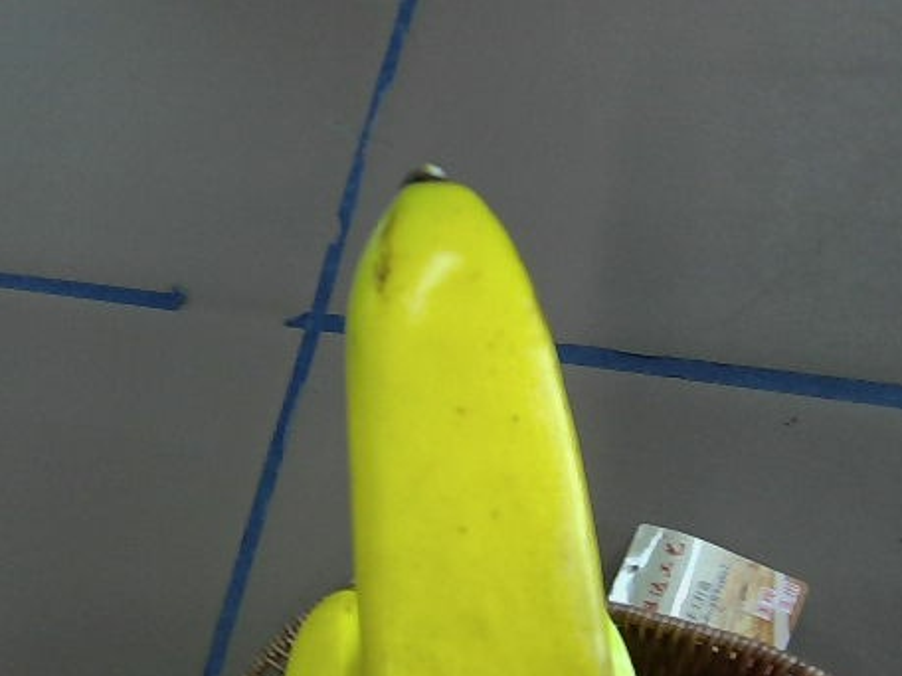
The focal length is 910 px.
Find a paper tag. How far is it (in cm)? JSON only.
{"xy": [675, 576], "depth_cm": 38.8}
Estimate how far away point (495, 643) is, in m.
0.105
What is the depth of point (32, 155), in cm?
59.9
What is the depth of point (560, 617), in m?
0.105
